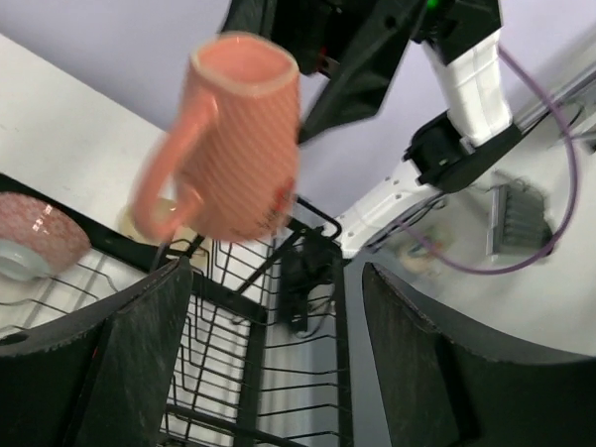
- closer one? pixel (357, 388) / pixel (430, 361)
= pixel (430, 361)
- What's the range from the camera to pixel (417, 56) (cm)? Round it. Leave out the unit.
= 77
- does the camera sit more than 100 cm from pixel (175, 49)
True or false?
= false
